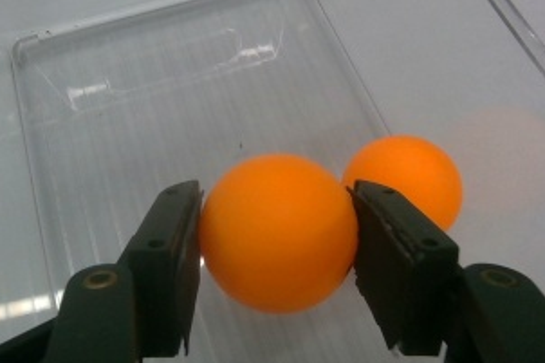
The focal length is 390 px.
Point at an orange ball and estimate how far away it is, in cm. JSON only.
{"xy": [278, 221], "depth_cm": 8.2}
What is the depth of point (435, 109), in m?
0.182
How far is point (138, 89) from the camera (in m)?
0.184
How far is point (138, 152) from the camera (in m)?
0.174
